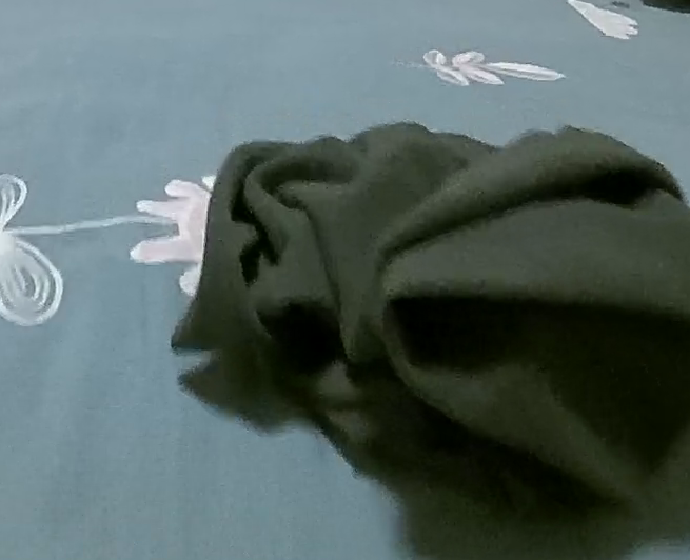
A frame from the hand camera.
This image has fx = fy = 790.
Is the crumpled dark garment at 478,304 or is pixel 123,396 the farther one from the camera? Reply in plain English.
Looking at the crumpled dark garment at 478,304 and pixel 123,396, the one further back is pixel 123,396.
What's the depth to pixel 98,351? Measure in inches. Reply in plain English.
Pixel 98,351 has a depth from the camera of 12.3 inches.
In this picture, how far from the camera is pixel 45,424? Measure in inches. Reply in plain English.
The camera sees pixel 45,424 at a depth of 11.0 inches.
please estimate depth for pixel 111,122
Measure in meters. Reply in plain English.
Along the camera's viewing axis, pixel 111,122 is 0.498 meters out.
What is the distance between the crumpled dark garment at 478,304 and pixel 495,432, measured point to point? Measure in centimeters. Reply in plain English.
The straight-line distance between the crumpled dark garment at 478,304 and pixel 495,432 is 3.7 centimeters.
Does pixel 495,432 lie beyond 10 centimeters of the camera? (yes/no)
yes
